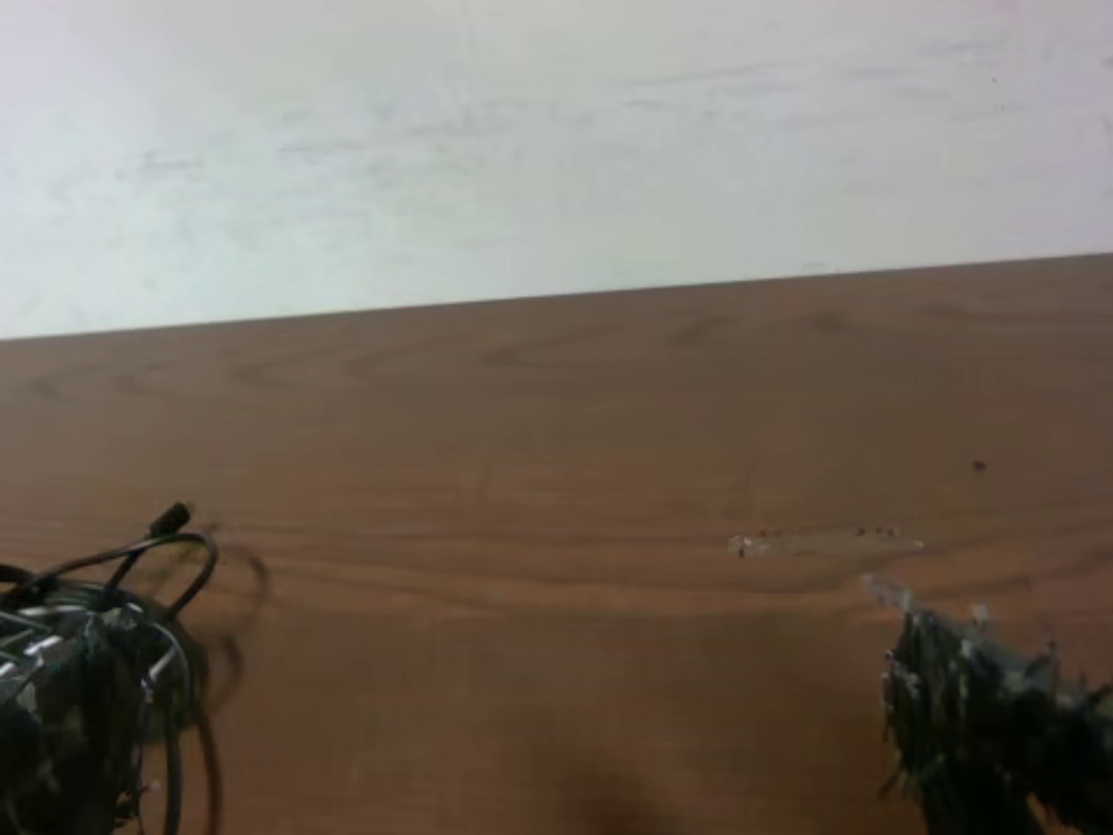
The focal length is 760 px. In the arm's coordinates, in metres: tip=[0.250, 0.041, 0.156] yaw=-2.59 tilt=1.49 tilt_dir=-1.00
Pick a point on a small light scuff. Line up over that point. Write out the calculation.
Small light scuff: at (819, 546)
Going straight down, the gripper lands: below the image
Error right in the image ≈ 0.115 m
Error up in the image ≈ 0.194 m
Image right, in the arm's axes = (cos(yaw), sin(yaw)) = (cos(-2.59), sin(-2.59)) = (-0.852, -0.524)
Image up, in the arm's axes = (-sin(yaw), cos(yaw)) = (0.524, -0.852)
Move = error right × image right + error up × image up = 0.115 × (-0.852, -0.524) + 0.194 × (0.524, -0.852) = (0.004, -0.226) m
Goal = tip + move = (0.250, 0.041) + (0.004, -0.226) = (0.254, -0.185) m
Length of the move = √(0.004² + (-0.226)²) = 0.226 m
Already lined up (within 0.02 m)? 0.226 ≥ 0.02, so no
